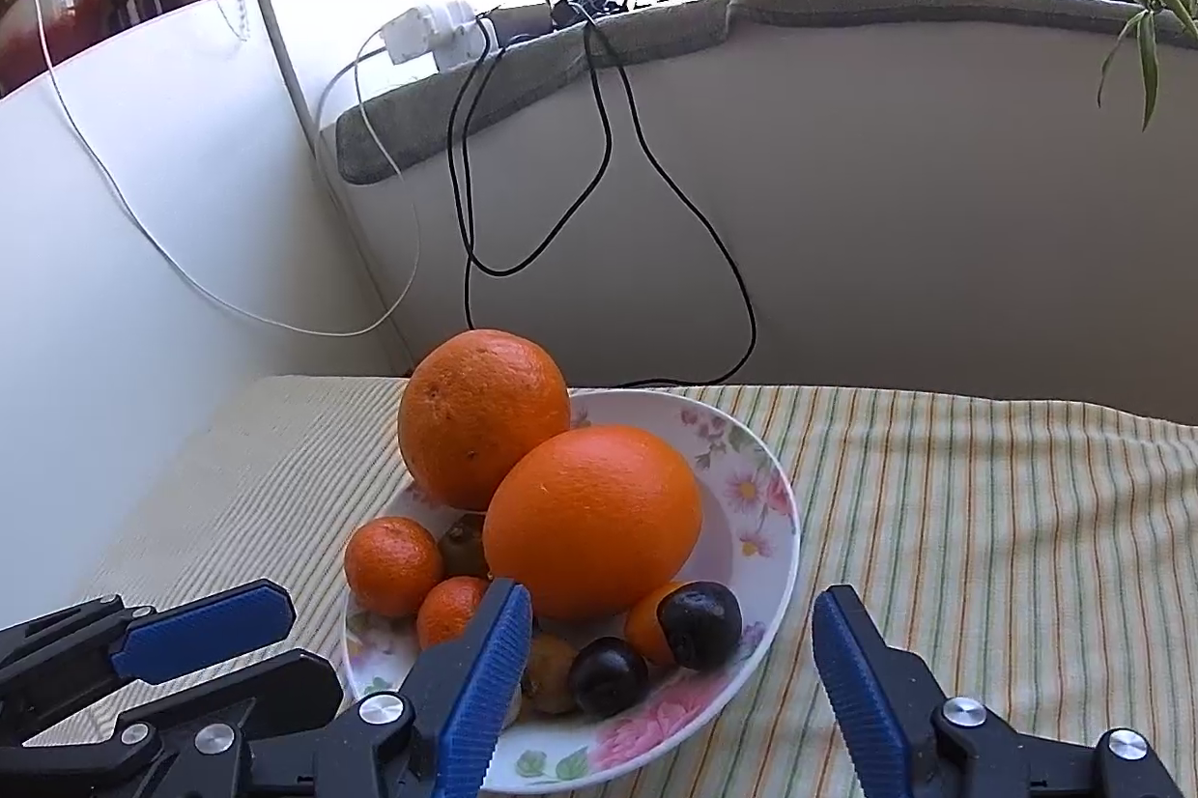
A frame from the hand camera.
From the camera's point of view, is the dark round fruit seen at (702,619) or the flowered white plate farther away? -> The flowered white plate.
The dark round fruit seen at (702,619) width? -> 2.2 cm.
